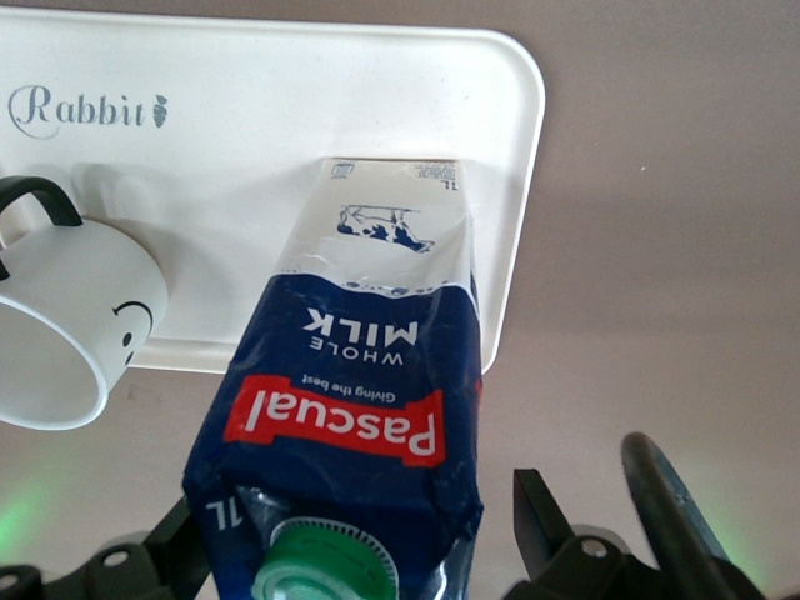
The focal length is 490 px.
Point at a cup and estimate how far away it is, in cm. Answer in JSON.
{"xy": [64, 325], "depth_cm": 22.6}
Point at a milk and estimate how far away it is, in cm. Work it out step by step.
Position in the image: (358, 375)
Edges: (224, 378), (481, 378)
Apparent size = 481 - 224 = 257 px
Actual size ~ 7.1 cm
Depth = focal length * actual size / apparent size = 490 * 7.1 / 257 = 13.5 cm
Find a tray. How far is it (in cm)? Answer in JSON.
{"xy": [250, 150], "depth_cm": 26.1}
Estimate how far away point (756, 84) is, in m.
0.23
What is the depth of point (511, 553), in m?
0.49
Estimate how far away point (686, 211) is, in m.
0.27
